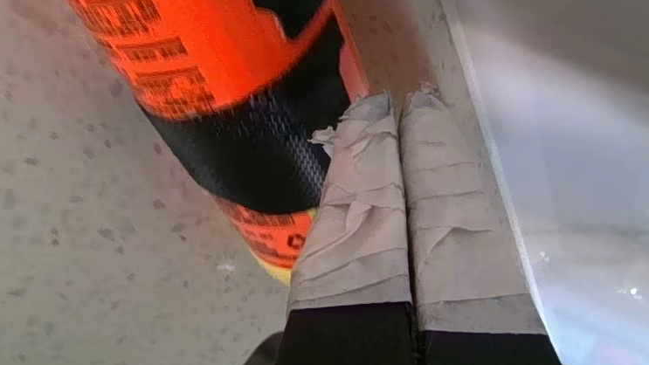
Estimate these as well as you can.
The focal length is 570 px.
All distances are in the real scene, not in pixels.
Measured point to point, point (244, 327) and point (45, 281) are 79 millimeters apart.
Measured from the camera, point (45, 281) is 151 millimeters away.
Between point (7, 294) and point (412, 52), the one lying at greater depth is point (412, 52).
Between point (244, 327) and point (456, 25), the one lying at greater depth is point (244, 327).
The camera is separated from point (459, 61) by 188 millimeters.
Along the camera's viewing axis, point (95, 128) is 147 millimeters out.
